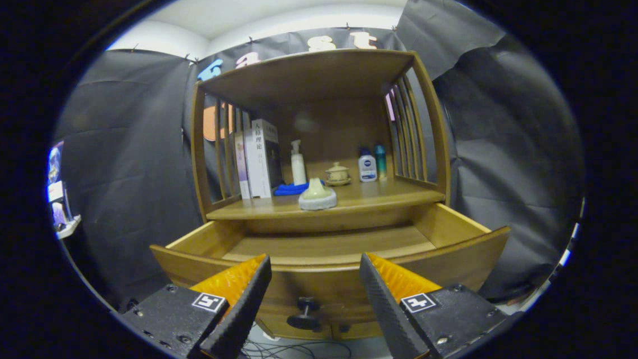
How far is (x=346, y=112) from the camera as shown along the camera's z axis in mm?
628

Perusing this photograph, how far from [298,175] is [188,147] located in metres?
0.91

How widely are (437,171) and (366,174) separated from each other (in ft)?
0.98

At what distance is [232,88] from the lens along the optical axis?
1.361ft

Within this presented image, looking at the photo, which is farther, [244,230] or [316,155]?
[316,155]

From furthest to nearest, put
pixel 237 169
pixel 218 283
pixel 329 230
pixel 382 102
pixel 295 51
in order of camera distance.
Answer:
1. pixel 295 51
2. pixel 382 102
3. pixel 237 169
4. pixel 329 230
5. pixel 218 283

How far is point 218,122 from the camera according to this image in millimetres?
434

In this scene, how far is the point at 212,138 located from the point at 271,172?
788mm

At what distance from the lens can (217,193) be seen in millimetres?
1065

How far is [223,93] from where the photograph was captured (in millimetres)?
426

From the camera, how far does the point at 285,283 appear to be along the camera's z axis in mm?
142

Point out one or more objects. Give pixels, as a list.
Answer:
- drawer knob [304,318]
- worktop [382,196]

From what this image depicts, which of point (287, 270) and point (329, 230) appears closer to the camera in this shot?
point (287, 270)

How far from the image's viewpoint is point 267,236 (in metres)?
0.47

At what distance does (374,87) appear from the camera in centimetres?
50.1

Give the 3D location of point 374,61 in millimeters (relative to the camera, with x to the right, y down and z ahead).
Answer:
(137, -338, 337)

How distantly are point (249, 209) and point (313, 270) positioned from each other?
27.8 centimetres

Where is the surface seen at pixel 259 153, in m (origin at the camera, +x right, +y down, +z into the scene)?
(-0.174, -0.090, 0.506)
